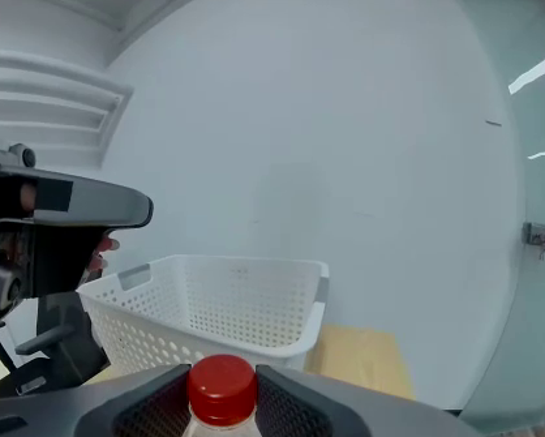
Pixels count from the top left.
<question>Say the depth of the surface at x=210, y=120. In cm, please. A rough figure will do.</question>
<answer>94 cm</answer>
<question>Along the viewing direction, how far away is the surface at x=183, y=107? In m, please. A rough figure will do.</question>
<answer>0.98 m</answer>
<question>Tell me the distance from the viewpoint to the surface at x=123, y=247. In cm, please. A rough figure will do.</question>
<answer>121 cm</answer>
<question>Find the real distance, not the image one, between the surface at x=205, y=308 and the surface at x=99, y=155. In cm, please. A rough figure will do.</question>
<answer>164 cm</answer>
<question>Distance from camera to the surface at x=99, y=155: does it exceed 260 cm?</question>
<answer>no</answer>
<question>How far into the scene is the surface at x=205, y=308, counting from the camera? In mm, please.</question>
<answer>422 mm</answer>
